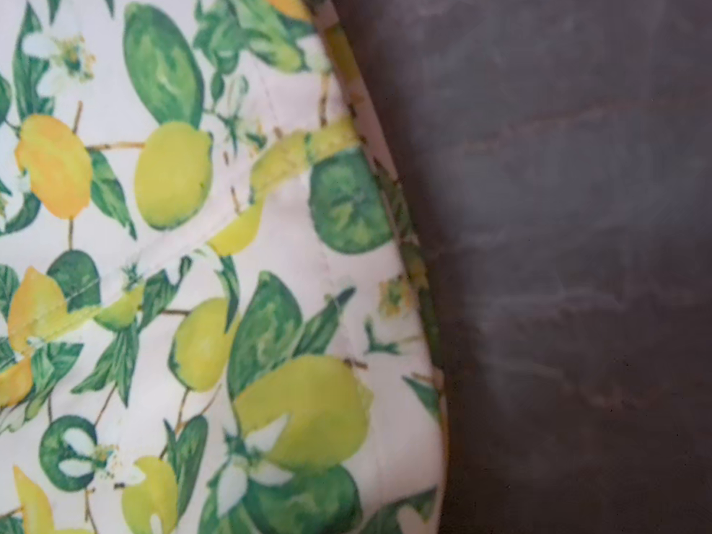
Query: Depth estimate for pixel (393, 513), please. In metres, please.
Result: About 0.085 m.
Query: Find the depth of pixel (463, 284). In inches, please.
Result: About 3.8 in.
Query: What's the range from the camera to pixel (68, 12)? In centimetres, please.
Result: About 11.6 cm.
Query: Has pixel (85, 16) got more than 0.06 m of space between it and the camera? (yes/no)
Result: Yes.
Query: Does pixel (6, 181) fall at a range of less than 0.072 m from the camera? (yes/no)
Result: No.
